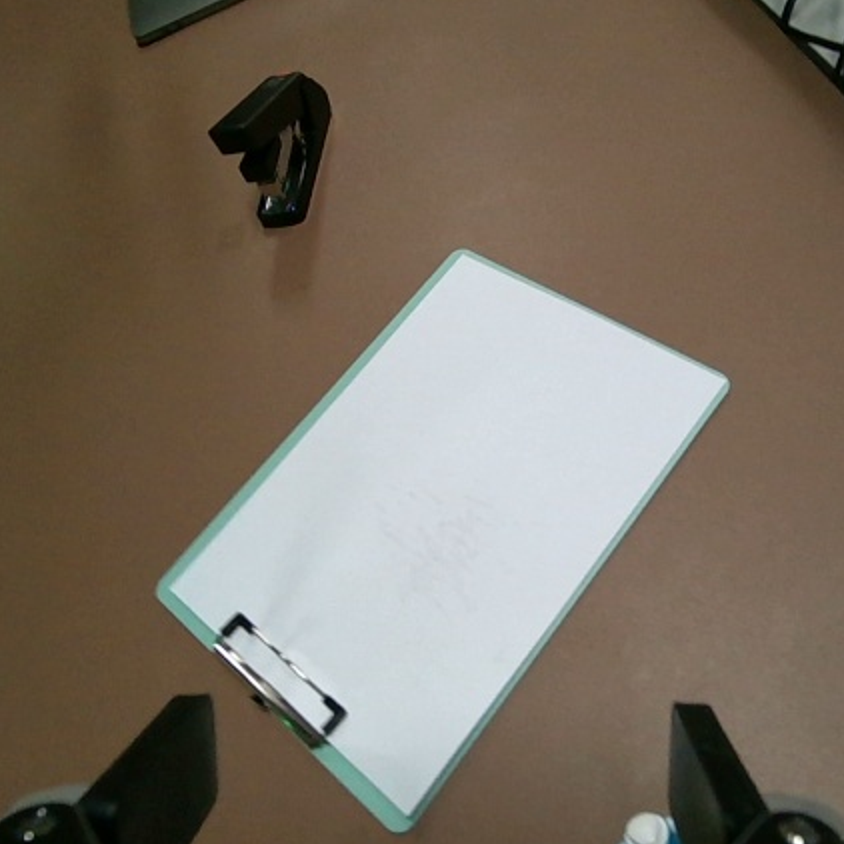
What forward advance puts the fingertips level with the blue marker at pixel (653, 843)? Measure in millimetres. I'd say 81mm.
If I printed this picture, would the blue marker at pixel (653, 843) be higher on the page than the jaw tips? No.
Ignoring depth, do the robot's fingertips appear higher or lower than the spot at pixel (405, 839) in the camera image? The robot's fingertips are higher in the camera image.
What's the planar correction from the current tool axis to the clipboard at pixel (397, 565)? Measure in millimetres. It's 47mm left and 48mm down in the gripper's frame.
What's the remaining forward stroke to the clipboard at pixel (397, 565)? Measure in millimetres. 284mm along the approach axis.
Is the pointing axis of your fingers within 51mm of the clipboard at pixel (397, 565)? No
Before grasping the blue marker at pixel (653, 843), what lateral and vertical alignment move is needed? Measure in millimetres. Correction is 62mm right and 85mm down.
